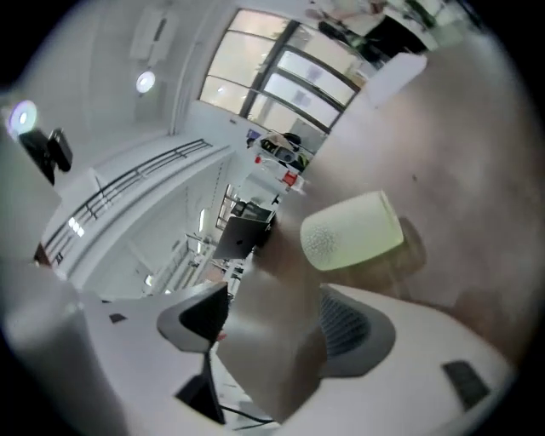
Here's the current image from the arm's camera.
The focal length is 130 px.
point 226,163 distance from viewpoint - 396.6cm
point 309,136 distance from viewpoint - 307.1cm
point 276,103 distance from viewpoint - 285.6cm
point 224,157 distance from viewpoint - 329.1cm
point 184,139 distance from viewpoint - 322.4cm
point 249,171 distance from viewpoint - 407.9cm
